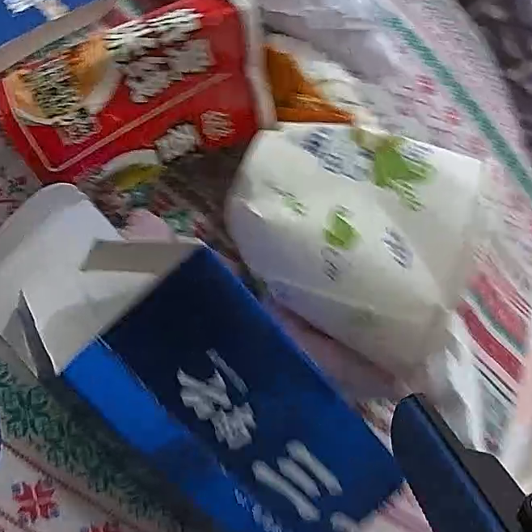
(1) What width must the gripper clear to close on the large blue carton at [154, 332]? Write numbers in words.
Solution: five centimetres
